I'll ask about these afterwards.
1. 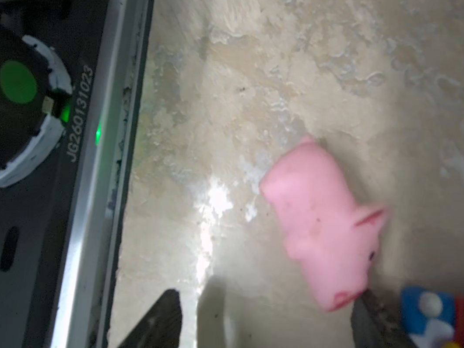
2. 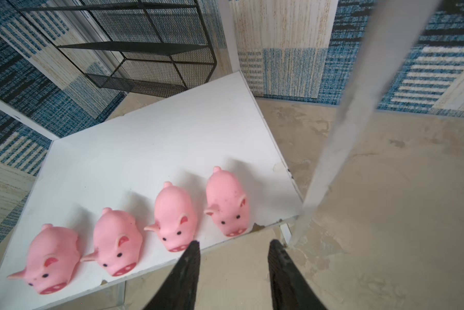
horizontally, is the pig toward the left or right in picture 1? right
